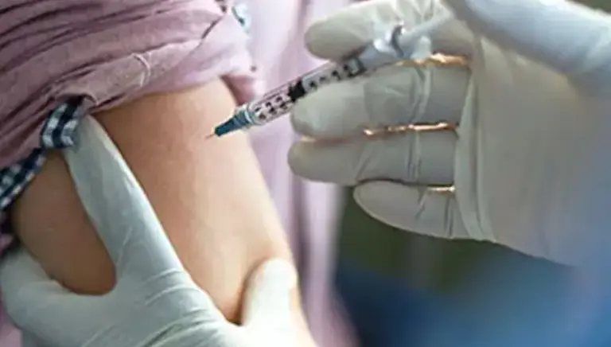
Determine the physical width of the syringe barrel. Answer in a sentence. I'd say 0.008 m.
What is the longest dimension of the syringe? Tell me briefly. 0.107 m, roughly.
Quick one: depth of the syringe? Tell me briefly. 0.639 m, roughly.
